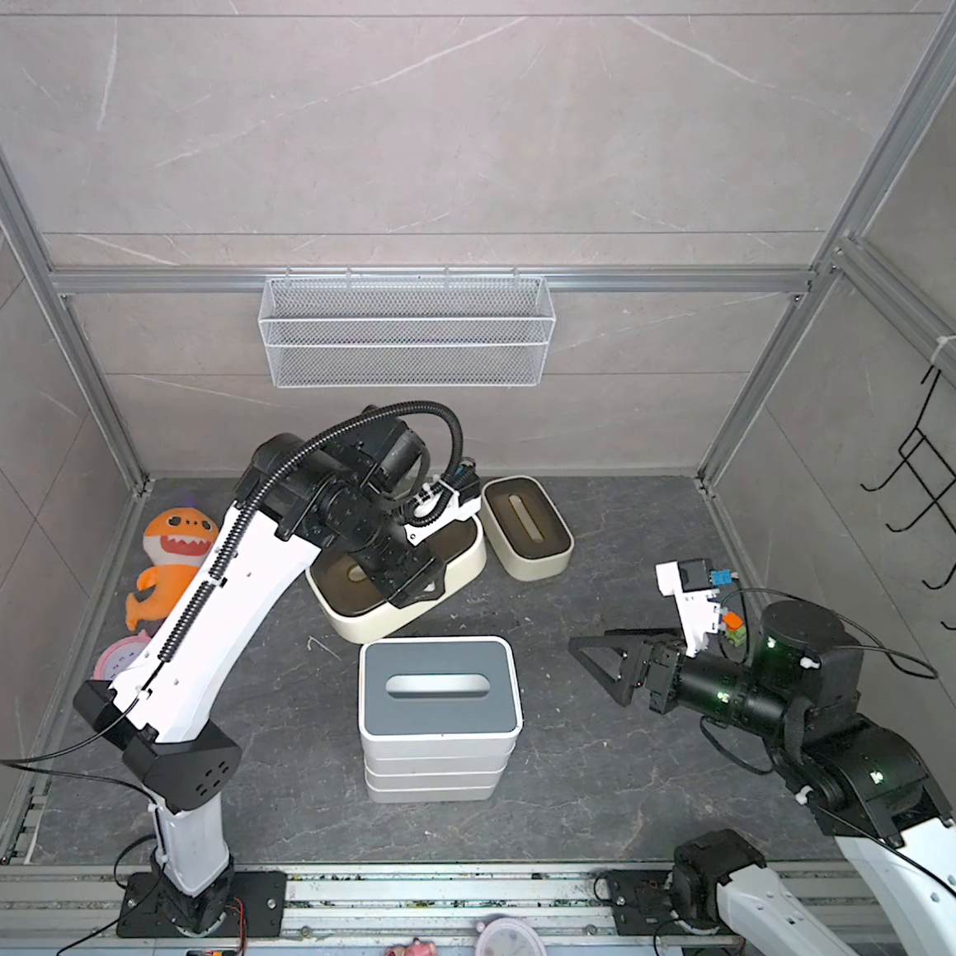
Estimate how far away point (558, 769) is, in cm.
86.3
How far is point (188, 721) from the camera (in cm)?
44.7
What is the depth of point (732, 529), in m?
1.211
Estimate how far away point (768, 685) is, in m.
0.502
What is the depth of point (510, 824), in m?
0.814
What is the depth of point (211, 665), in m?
0.445
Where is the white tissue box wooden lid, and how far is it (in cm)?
(382, 784), 79.7 cm
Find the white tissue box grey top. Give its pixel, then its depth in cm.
(479, 769), 73.8 cm
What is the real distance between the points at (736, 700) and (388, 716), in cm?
34.1
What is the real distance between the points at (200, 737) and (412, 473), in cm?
28.1
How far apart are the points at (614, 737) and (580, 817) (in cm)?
13.1
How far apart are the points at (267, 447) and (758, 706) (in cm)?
46.6
